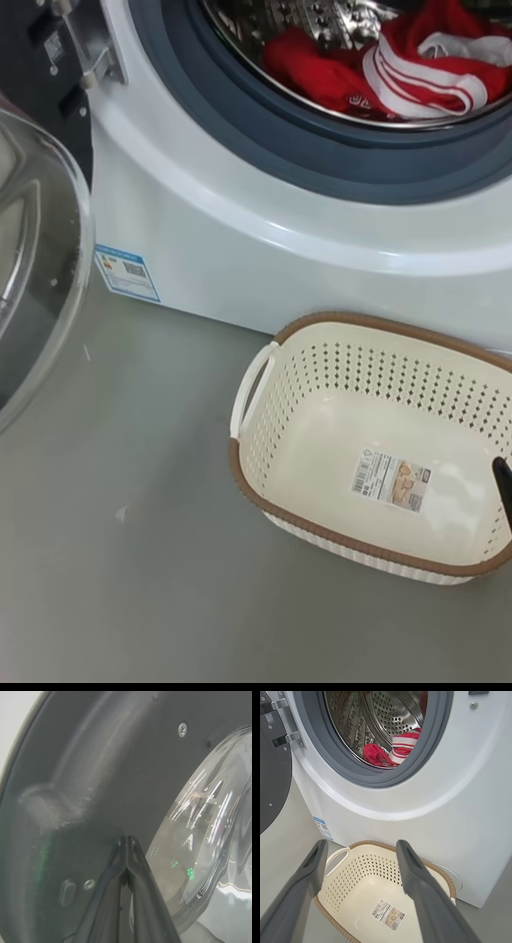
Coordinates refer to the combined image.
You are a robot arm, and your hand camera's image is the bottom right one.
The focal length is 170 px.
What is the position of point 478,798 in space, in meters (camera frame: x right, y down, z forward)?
(0.140, -0.027, 0.293)

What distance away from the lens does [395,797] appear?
0.404m

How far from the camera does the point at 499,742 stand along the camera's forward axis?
0.240 meters

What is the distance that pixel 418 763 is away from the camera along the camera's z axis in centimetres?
32.7

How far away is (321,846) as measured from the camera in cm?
9.4

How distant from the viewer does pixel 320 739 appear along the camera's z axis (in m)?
0.429

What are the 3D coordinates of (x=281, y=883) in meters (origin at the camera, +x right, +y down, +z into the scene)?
(-0.399, 0.253, 0.582)

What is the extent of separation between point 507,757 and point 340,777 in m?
0.354

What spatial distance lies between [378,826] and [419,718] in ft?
1.375

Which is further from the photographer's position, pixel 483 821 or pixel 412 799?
pixel 412 799

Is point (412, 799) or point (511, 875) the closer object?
point (412, 799)

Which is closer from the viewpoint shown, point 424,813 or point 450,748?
point 450,748

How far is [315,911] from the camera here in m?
0.485

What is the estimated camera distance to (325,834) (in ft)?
2.300

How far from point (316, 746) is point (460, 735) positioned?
0.338 m

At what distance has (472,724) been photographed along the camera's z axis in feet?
0.846

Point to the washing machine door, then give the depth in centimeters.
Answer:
(272, 796), 43.8 centimeters

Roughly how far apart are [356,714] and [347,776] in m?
0.376
